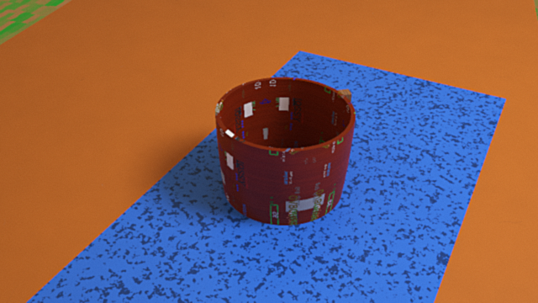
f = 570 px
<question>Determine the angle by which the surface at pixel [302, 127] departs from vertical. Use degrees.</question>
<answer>4°.</answer>
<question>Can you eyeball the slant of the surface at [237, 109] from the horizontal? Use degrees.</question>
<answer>88°.</answer>
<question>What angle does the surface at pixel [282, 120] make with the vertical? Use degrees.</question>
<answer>3°.</answer>
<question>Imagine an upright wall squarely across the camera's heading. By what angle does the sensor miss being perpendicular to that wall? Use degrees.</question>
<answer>54°.</answer>
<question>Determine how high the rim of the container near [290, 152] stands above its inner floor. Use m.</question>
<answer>0.086 meters.</answer>
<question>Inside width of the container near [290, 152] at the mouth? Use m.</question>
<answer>0.122 meters.</answer>
